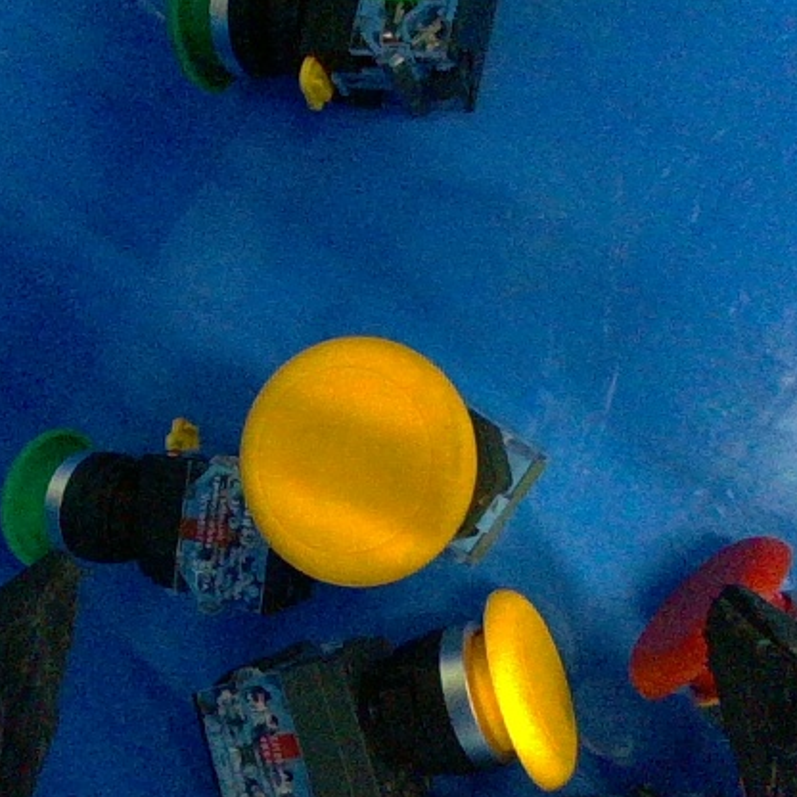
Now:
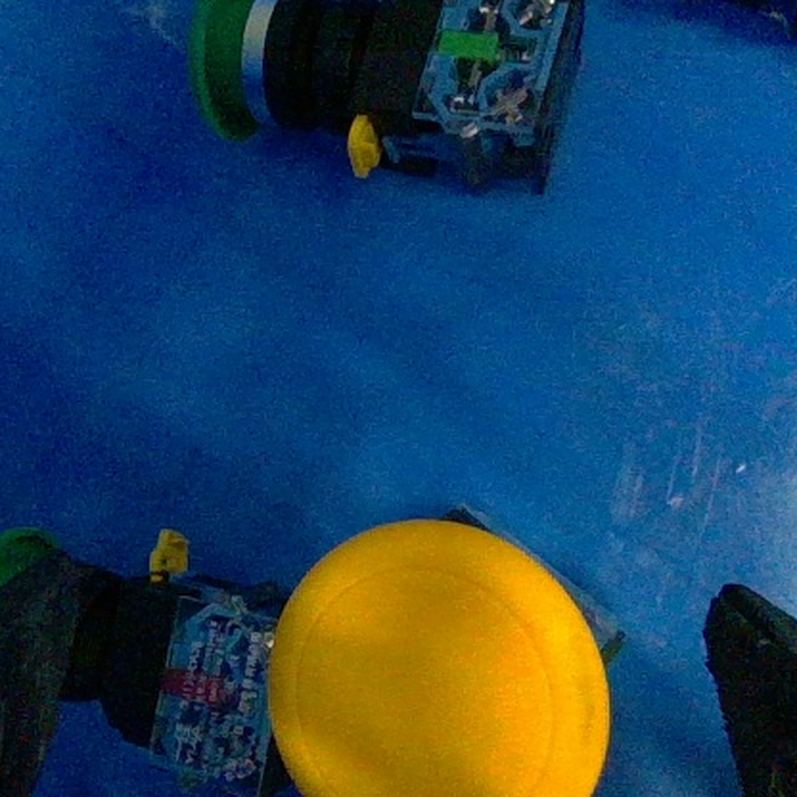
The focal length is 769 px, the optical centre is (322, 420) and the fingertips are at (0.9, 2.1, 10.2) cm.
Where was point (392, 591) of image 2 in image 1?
[320, 386]
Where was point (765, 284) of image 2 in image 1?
[657, 166]
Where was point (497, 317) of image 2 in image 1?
[440, 220]
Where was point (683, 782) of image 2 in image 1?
[609, 577]
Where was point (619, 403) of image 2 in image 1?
[542, 279]
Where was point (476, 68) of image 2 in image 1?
[399, 7]
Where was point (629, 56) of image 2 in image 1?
out of view
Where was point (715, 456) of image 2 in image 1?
[622, 313]
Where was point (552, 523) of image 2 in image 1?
[494, 384]
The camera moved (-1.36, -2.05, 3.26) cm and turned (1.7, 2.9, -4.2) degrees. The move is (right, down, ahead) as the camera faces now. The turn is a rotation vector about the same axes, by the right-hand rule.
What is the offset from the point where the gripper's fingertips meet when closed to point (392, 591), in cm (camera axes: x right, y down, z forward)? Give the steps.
Same point in image 1: (320, 386)
Lens distortion: small
Corrected for the turn = (320, 386) rotated by (-1.7, -2.9, 4.2) degrees = (283, 407)
Shift in y = 407 - 591 = -184 px
Pixels from centre = 407 - 420 = -13 px
Depth = (focal length * move down - pixels from centre * move ahead) / shift = (769 * (-2.05) - (-13) * 3.26) / (-184) = (-1576.45 - (-42.38)) / (-184) = -1534.07 / (-184) = 8.3 cm
Right of the camera = (x - centre x) * depth / focal length = (392 - 322) * 8.3 / 769 = 0.8 cm
Down from the camera = (y - centre y) * depth / focal length = (591 - 420) * 8.3 / 769 = 1.8 cm
Offset = (right, down, depth) - fingertips = (0.8, 1.8, 8.3) - (0.9, 2.1, 10.2) = (-0.1, -0.3, -1.9) cm
If I closed now, would that point be between the fingertips? maybe
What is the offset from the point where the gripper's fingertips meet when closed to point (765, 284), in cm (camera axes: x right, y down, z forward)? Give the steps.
Same point in image 1: (657, 166)
Lens distortion: small
Corrected for the turn = (657, 166) rotated by (-1.7, -2.9, 4.2) degrees = (625, 219)
Shift in x = 625 - 765 = -140 px
Pixels from centre = 625 - 322 = 303 px
Depth = (focal length * move right - pixels from centre * move ahead) / shift = (769 * (-1.36) - 303 * 3.26) / (-140) = (-1045.84 - 987.78) / (-140) = -2033.62 / (-140) = 14.5 cm
Right of the camera = (x - centre x) * depth / focal length = (765 - 322) * 14.5 / 769 = 8.4 cm
Down from the camera = (y - centre y) * depth / focal length = (284 - 420) * 14.5 / 769 = -2.6 cm
Offset = (right, down, depth) - fingertips = (8.4, -2.6, 14.5) - (0.9, 2.1, 10.2) = (7.5, -4.7, 4.3) cm
If I closed now, would that point be between the fingertips? no
